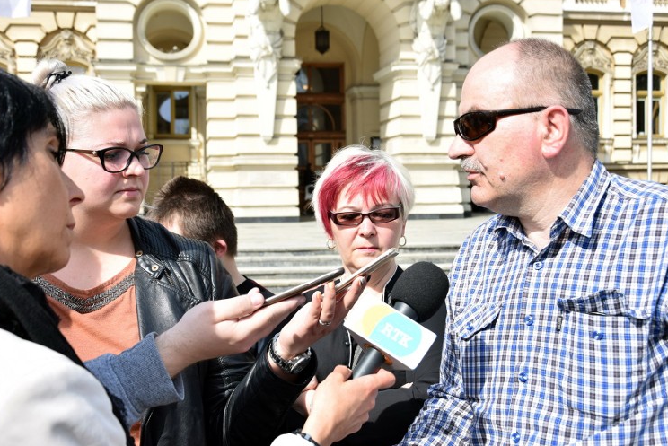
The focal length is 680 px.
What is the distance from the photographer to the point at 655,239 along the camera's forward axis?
187cm

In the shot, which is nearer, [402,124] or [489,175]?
[489,175]

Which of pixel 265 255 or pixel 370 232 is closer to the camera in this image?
pixel 370 232

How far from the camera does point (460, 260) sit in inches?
94.0

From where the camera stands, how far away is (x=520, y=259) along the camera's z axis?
85.6 inches

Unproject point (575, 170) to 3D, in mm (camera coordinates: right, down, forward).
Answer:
(753, -165, 2125)

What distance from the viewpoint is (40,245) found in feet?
4.40

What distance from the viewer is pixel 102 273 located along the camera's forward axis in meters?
2.40

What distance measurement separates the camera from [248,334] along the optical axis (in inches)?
73.8

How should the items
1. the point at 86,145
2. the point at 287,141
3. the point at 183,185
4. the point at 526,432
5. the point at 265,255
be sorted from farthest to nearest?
the point at 287,141
the point at 265,255
the point at 183,185
the point at 86,145
the point at 526,432

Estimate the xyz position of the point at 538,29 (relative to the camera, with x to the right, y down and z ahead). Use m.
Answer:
(5.74, -5.45, 19.13)

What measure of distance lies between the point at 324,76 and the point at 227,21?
4.88 meters

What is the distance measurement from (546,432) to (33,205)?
144cm

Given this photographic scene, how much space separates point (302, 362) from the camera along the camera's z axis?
217 cm

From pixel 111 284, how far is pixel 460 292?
1.20 metres

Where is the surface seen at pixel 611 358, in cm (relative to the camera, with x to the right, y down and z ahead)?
(75, 37, 185)

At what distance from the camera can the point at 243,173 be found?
56.5 ft

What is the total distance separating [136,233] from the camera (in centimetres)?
251

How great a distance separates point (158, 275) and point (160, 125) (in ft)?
64.7

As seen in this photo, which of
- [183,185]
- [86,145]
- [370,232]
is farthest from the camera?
[183,185]

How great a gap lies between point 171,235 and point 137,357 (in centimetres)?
72

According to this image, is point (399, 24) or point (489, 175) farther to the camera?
point (399, 24)

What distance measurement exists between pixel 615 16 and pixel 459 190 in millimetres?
8460
